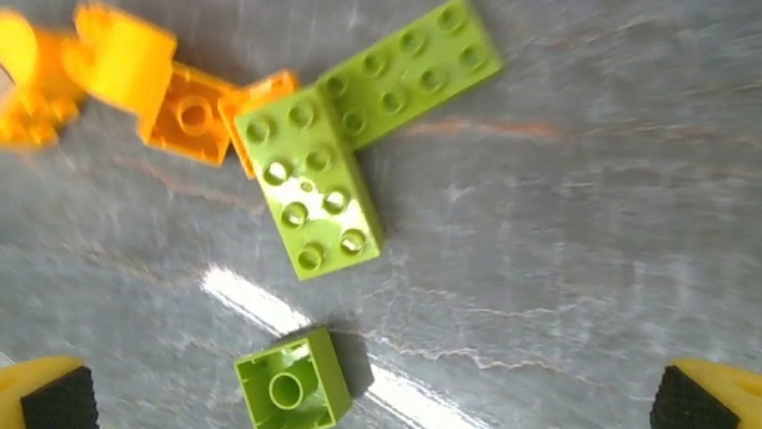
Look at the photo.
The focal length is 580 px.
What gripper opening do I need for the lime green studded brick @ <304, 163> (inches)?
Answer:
~1.4 in
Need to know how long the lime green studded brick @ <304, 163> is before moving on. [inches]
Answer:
~2.5 in
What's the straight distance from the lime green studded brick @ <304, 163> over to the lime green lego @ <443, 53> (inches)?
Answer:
~2.5 in
